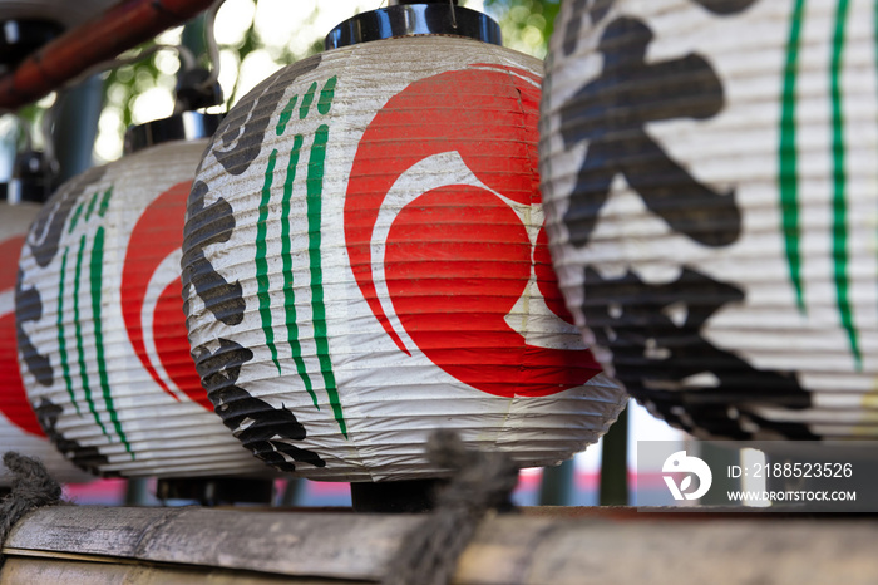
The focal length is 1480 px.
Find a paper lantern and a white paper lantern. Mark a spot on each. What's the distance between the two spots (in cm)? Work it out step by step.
Paper lantern: pixel (119, 319), depth: about 109.2 cm
White paper lantern: pixel (386, 266), depth: about 82.5 cm
Offset in the image plane: about 21.0 cm
Depth offset = 109.2 - 82.5 = 26.7 cm
Total distance = sqrt(offset in the image plane^2 + depth offset^2) = sqrt(21.0^2 + 26.7^2) = 34.0 cm
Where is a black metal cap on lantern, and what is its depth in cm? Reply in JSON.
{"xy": [171, 129], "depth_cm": 119.4}
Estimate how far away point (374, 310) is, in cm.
82.7
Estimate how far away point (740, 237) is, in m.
0.666
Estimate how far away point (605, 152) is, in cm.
70.0
